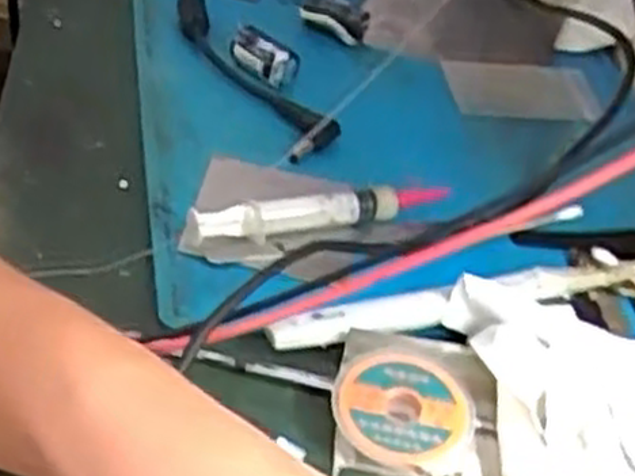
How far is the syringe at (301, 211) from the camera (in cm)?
40.7
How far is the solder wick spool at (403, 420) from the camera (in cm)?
33.0
